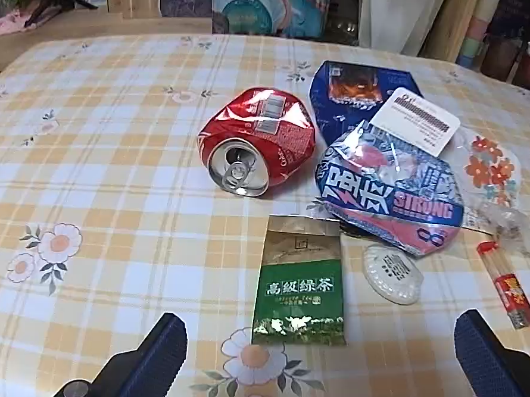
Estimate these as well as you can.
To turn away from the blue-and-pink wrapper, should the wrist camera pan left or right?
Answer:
left
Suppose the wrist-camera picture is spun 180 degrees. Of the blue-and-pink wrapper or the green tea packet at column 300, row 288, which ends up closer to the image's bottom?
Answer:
the blue-and-pink wrapper
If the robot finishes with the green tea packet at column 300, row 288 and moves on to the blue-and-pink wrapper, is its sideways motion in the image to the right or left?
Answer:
right
